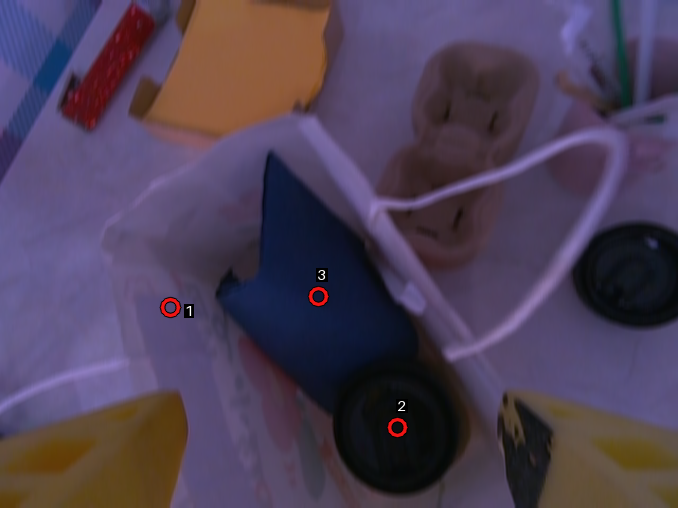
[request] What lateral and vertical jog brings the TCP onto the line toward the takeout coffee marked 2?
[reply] Right by 4.1 centimeters and down by 15.8 centimeters.
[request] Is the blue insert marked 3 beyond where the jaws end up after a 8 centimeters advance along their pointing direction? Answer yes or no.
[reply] Yes.
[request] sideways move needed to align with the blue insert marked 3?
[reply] Left by 1.2 centimeters.
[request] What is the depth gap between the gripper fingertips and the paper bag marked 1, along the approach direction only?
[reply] ~12.1 centimeters.
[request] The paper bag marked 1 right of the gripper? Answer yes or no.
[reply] No.
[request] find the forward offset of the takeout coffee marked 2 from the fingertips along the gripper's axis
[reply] ~13.5 centimeters.
